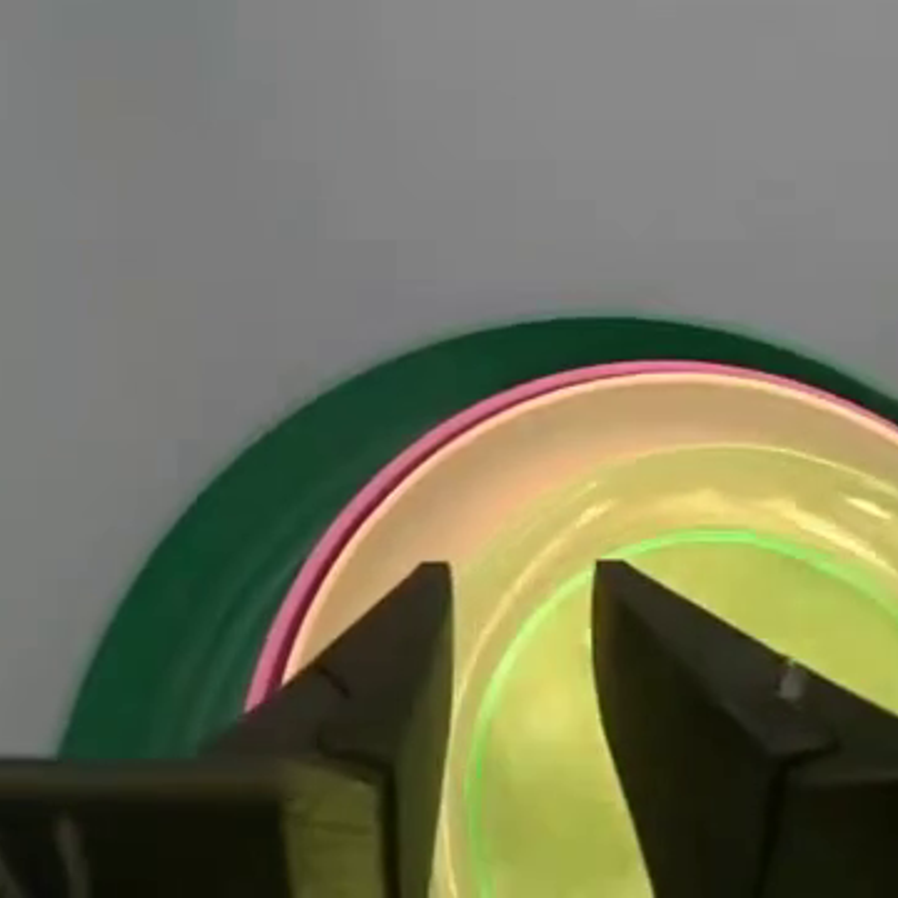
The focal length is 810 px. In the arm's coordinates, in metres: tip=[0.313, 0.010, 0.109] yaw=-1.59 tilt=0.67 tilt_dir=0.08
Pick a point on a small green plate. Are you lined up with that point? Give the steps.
Small green plate: pixel (806, 619)
Where the gripper would land if lowered straight down: (514, 639)
Error right in the picture ≈ 0.067 m
Error up in the picture ≈ 0.004 m
Picture right, in the arm's axes = (cos(yaw), sin(yaw)) = (cos(-1.59), sin(-1.59)) = (-0.019, -1.000)
Picture up, in the arm's axes = (-sin(yaw), cos(yaw)) = (1.000, -0.019)
Move = error right × picture right + error up × picture up = 0.067 × (-0.019, -1.000) + 0.004 × (1.000, -0.019) = (0.003, -0.067) m
Goal = tip + move = (0.313, 0.010) + (0.003, -0.067) = (0.316, -0.057) m
Length of the move = √(0.003² + (-0.067)²) = 0.067 m
Lined up (within 0.02 m)? 0.067 ≥ 0.02, so no
